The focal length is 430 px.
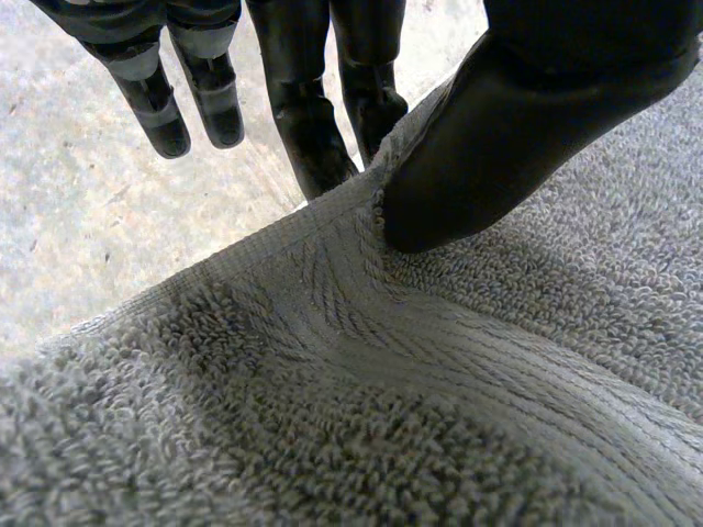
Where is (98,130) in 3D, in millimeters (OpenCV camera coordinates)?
(-272, -147, 457)

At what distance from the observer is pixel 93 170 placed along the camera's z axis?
0.46 meters

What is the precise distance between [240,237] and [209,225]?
41 mm

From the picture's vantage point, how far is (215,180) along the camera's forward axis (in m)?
0.53

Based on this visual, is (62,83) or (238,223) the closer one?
(62,83)

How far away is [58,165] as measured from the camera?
0.44 meters

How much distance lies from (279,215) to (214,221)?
3.42 inches

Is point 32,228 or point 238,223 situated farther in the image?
point 238,223

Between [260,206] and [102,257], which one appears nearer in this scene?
[102,257]

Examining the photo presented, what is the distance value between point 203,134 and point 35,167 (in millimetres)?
175

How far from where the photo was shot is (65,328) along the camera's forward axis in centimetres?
44.8

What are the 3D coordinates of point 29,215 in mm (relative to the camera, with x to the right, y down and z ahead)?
(-324, -52, 427)

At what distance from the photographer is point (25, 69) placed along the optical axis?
1.383ft

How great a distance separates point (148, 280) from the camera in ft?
1.61

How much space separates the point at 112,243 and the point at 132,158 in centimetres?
9.7

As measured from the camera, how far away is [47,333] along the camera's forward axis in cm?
44.0

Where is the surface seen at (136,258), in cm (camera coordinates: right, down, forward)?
(-24.3, -1.0, 48.4)

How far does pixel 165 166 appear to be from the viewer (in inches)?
19.52

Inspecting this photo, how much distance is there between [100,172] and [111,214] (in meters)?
0.04

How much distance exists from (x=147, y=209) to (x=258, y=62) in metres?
0.24

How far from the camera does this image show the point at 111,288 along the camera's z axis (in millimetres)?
471
